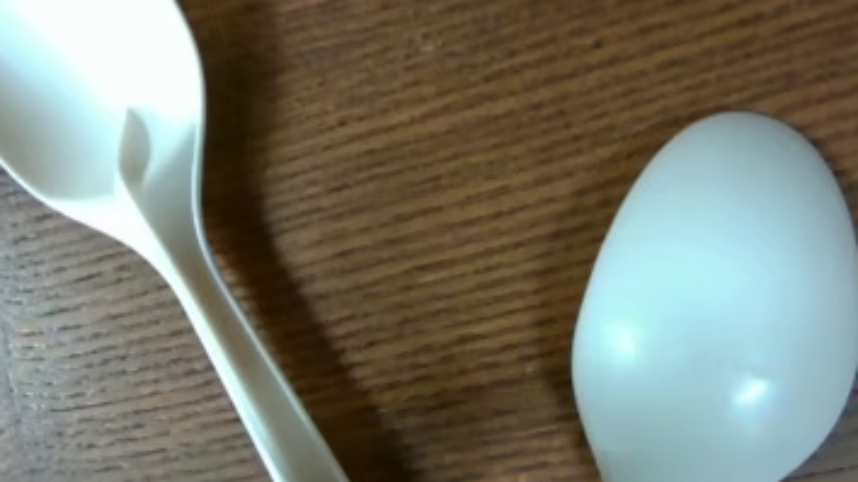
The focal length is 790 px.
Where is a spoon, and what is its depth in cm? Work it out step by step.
Position in the image: (721, 311)
Opposite edges: (599, 467), (835, 181)
Span in pixels = √((835 − 599)² + (467 − 181)²) = 371 px
Physical span ≈ 4.7 cm
Depth = focal length × physical span / span in pixels = 790 × 4.7 / 371 = 10.0 cm
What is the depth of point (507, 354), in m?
0.113
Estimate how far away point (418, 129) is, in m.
0.113
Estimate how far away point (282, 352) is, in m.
0.118
